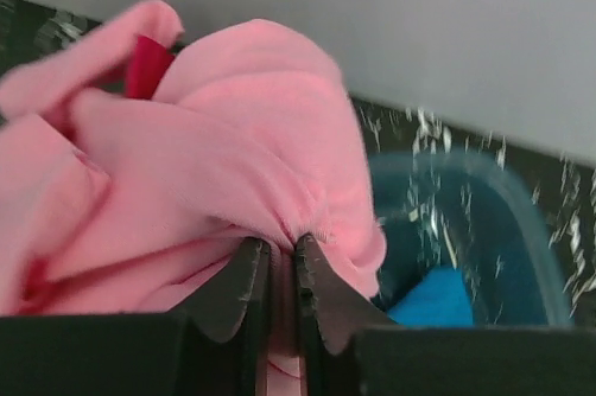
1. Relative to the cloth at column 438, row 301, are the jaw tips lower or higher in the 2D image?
higher
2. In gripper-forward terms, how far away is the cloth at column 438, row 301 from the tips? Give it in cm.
10.4 cm
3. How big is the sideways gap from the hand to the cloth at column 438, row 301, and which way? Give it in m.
right 0.130 m
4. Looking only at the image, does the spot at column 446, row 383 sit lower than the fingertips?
yes
